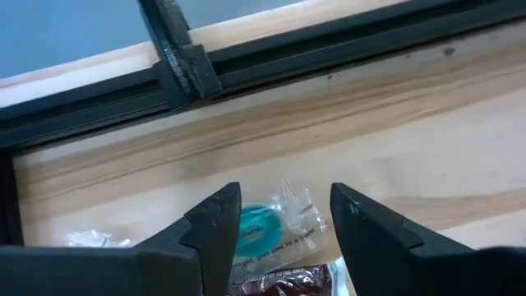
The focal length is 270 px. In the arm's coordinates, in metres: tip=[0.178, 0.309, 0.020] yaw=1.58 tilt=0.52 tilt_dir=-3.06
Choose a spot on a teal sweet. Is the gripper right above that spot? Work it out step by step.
Teal sweet: at (263, 230)
Going straight down, the gripper lands at: (286, 196)
Error right in the image ≈ -0.012 m
Error up in the image ≈ -0.016 m
Image right, in the arm's axes = (cos(yaw), sin(yaw)) = (cos(1.58), sin(1.58)) = (-0.009, 1.000)
Image up, in the arm's axes = (-sin(yaw), cos(yaw)) = (-1.000, -0.009)
Move = error right × image right + error up × image up = -0.012 × (-0.009, 1.000) + (-0.016) × (-1.000, -0.009) = (0.016, -0.012) m
Target = tip + move = (0.178, 0.309) + (0.016, -0.012) = (0.194, 0.297) m
Length of the move = √(0.016² + (-0.012)²) = 0.02000 m
Lined up (within 0.02 m)? 0.02000 ≥ 0.02, so no
